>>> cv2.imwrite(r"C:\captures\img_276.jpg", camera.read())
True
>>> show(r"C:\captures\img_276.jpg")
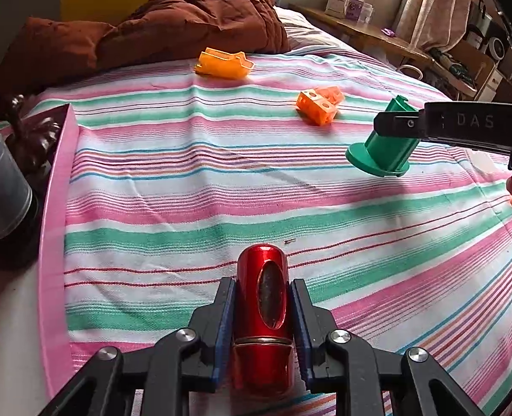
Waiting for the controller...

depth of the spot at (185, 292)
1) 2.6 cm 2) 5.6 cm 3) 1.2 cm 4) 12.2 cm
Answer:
4
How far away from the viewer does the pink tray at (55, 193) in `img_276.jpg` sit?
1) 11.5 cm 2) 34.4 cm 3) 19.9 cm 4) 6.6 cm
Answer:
1
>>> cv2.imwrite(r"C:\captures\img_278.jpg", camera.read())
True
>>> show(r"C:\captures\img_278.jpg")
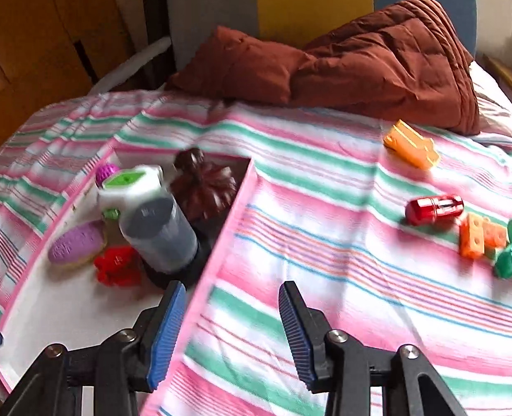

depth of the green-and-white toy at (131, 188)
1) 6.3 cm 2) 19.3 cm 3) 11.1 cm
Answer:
2
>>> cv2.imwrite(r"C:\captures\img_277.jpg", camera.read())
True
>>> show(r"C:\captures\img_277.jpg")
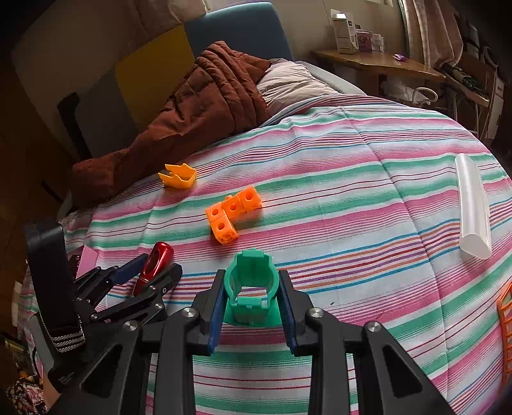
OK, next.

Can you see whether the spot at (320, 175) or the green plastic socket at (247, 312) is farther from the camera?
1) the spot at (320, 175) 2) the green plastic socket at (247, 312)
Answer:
1
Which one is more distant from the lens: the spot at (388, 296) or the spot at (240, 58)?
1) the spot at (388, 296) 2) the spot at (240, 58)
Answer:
2
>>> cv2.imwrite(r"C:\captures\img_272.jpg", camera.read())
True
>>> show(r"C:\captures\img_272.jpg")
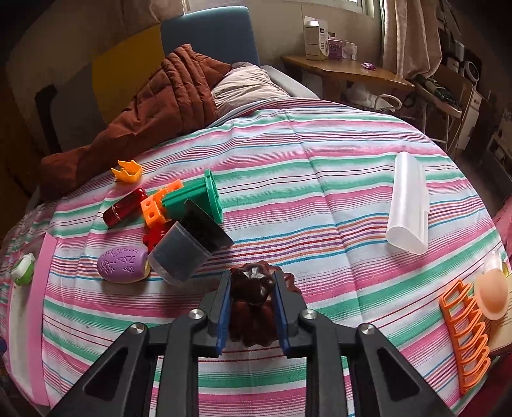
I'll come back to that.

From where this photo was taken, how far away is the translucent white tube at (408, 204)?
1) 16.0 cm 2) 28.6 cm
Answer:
1
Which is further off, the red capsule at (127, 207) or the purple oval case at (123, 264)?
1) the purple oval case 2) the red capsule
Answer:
2
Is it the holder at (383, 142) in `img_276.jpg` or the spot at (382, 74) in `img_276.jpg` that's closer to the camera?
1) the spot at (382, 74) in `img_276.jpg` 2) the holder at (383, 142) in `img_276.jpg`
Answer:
2
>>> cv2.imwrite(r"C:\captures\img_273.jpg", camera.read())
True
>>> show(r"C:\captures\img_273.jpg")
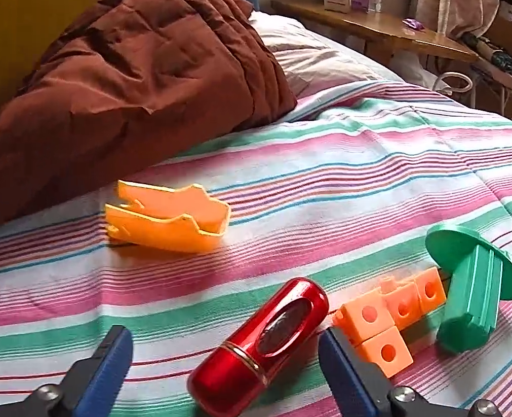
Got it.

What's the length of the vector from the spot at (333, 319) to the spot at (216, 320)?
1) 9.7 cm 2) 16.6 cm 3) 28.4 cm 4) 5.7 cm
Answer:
4
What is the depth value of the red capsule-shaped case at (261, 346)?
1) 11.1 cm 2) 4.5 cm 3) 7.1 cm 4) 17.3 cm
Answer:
1
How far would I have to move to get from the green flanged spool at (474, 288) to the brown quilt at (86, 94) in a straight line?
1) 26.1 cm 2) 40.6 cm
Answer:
1
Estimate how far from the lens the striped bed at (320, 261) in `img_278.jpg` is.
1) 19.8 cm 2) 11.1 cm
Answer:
1
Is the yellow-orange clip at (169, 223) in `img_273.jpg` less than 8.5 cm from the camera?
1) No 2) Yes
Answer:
1
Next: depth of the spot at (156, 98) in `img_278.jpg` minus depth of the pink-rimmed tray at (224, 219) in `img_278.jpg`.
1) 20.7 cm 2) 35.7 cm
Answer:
1
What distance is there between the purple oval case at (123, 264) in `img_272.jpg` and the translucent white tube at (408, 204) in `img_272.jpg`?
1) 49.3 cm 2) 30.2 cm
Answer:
2
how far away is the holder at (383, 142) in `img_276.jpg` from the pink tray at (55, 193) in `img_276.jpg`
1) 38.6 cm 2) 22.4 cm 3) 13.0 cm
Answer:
2
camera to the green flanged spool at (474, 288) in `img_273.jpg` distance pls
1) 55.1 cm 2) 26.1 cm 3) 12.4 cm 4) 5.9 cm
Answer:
3
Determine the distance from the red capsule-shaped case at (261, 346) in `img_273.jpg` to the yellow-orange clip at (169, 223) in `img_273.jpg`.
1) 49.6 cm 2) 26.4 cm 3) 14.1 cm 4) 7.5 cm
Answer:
4
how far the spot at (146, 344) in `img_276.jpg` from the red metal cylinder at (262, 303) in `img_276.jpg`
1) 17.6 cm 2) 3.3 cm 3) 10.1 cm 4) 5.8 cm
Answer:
4
